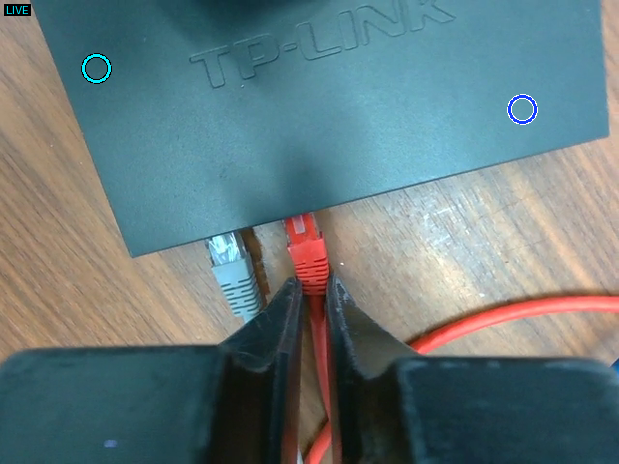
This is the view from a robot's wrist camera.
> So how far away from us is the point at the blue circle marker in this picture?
4.4 inches
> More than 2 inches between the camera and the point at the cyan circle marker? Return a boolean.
true
